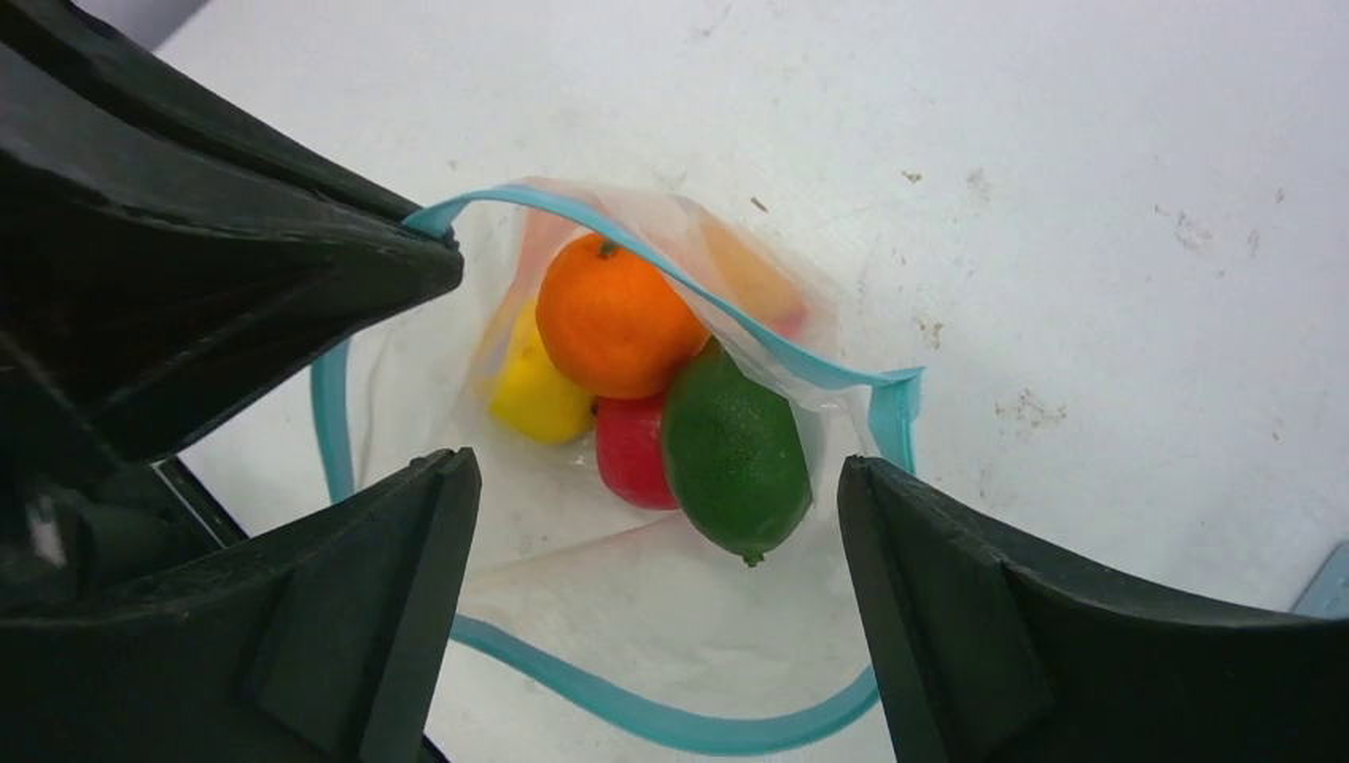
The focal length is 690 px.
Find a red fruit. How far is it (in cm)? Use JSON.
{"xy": [633, 453], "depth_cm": 31.3}
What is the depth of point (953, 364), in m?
0.386
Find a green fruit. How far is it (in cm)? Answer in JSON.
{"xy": [735, 453], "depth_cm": 25.9}
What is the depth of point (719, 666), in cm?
36.2
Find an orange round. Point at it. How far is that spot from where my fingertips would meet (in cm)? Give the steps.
Where the fingertips would meet: at (655, 465), depth ≈ 14.9 cm
Orange round: at (613, 315), depth ≈ 26.8 cm
Forward = object depth − fingertip depth = 26.8 − 14.9 = 11.9 cm
Right of the fingertips ≈ -1.9 cm
Down from the fingertips ≈ -4.3 cm
Distance = √(forward² + right² + down²) = √(11.9² + (-1.9)² + (-4.3)²) = 12.8 cm
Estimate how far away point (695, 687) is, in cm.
36.1
